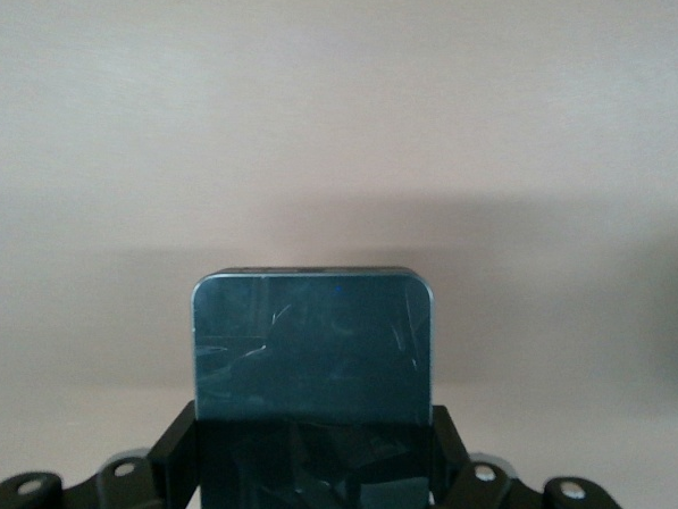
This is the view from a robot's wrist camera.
<question>Kindly provide the distance between the surface at (559, 25) and the black phone at pixel (311, 339). Report lengths in cm.</question>
<answer>22.7 centimeters</answer>
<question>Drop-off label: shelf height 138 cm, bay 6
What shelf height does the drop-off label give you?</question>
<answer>138 cm</answer>
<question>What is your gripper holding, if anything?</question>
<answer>It appears to be holding a dark, glossy, flat object with rounded corners, like a phone.</answer>
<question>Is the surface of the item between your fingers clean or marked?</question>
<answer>It is marked with smudges and light streaks or scratches.</answer>
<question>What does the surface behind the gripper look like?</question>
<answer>It is a plain, pale greyish-beige surface with soft shadows on it.</answer>
<question>Given 30 centimeters, is the black phone at pixel (311, 339) nearer the camera than that?</question>
<answer>yes</answer>
<question>Distance of the surface at (286, 401) from the lens (cm)?</question>
<answer>13.9 centimeters</answer>
